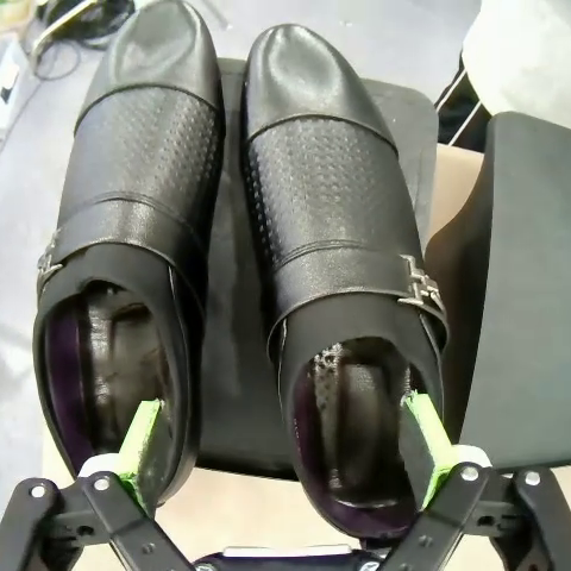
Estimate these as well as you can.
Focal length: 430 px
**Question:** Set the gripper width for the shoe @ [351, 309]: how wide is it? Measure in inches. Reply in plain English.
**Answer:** The physical width of the shoe @ [351, 309] comes out to 2.7 in.

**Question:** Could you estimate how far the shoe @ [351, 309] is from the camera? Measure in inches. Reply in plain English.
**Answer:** Looking through the camera, the shoe @ [351, 309] is about 6.1 in away.

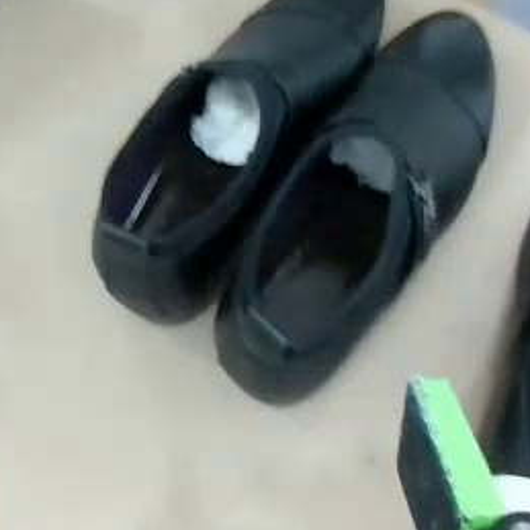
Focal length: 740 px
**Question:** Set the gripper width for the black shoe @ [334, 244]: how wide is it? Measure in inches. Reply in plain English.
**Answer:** The physical width of the black shoe @ [334, 244] comes out to 3.0 in.

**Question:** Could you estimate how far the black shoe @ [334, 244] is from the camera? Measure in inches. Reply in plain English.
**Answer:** Looking through the camera, the black shoe @ [334, 244] is about 15.9 in away.

